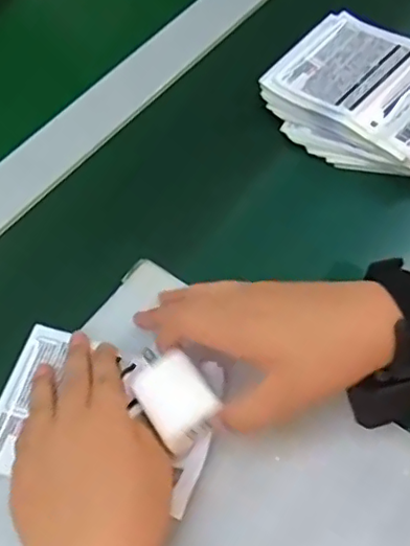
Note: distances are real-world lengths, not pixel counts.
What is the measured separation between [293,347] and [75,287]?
409 mm

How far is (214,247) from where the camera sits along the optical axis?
66.3 cm

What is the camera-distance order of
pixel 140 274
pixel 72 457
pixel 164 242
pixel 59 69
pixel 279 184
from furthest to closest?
pixel 59 69 > pixel 164 242 > pixel 279 184 > pixel 140 274 > pixel 72 457

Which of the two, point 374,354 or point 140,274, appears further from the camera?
point 140,274

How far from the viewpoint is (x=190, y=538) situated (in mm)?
346

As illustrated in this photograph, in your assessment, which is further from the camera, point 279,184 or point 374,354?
point 279,184

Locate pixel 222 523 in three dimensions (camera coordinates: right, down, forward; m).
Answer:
(0.010, 0.145, 0.349)

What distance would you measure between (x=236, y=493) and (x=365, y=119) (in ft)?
0.947

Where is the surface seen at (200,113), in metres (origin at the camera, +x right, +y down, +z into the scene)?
(-0.003, -0.150, 0.584)

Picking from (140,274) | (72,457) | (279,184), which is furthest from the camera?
(279,184)

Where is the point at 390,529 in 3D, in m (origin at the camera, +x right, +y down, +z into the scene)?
(0.106, 0.147, 0.338)

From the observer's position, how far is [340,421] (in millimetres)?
358

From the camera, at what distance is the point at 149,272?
0.447 m

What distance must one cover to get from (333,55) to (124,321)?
0.283 metres

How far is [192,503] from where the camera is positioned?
13.86 inches

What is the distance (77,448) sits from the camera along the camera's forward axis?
33.3 cm

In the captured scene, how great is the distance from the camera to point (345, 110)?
47.2 centimetres

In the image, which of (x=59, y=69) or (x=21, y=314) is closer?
(x=21, y=314)

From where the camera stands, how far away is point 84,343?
1.338 feet

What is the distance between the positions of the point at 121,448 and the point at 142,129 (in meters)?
0.363

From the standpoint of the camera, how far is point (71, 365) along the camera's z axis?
390 mm

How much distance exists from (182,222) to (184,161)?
6.9 centimetres

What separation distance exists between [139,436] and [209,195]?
1.096ft
